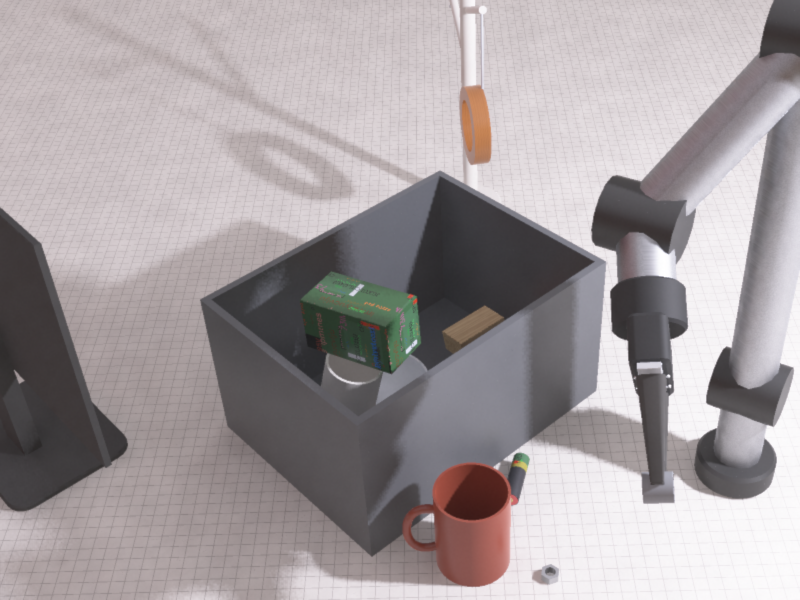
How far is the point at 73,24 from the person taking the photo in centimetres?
251.0

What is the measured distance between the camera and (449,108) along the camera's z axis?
212.3 cm

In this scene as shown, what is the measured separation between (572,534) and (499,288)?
1.249ft

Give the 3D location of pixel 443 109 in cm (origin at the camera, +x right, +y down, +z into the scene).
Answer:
(8.3, -36.3, 212.2)

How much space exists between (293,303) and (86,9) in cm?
142.4

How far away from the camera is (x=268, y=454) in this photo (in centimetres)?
142.4

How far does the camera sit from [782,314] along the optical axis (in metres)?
1.189

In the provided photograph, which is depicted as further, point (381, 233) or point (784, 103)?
point (381, 233)

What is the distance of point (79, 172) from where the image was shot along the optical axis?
201.8 centimetres

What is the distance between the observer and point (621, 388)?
1.510m

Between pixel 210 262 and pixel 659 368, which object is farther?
pixel 210 262

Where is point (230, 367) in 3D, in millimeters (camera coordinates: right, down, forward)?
(-210, 84, 1384)

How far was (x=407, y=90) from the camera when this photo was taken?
2.187 m

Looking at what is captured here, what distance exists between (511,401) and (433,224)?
326 mm

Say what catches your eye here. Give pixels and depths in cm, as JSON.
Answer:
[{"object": "box", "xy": [361, 322], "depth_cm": 131.6}, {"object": "mug", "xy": [468, 540], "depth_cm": 122.2}]

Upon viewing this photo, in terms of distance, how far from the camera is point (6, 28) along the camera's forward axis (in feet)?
8.244

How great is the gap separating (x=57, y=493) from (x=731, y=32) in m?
1.636
